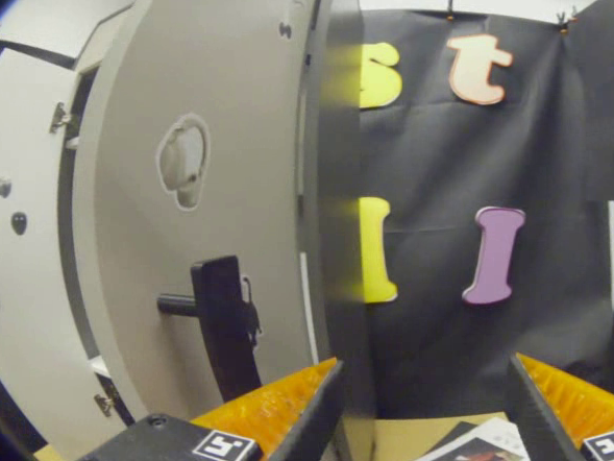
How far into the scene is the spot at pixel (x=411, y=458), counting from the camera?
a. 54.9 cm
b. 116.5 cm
a. 54.9 cm
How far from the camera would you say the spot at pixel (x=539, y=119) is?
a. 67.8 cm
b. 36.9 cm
a. 67.8 cm
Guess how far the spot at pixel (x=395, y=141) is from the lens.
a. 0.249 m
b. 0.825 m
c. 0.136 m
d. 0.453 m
b. 0.825 m
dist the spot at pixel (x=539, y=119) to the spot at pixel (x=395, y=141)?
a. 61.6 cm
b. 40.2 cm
b. 40.2 cm
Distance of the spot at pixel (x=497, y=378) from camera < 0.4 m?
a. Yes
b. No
b. No
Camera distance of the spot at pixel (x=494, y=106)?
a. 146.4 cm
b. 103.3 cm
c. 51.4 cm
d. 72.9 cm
d. 72.9 cm
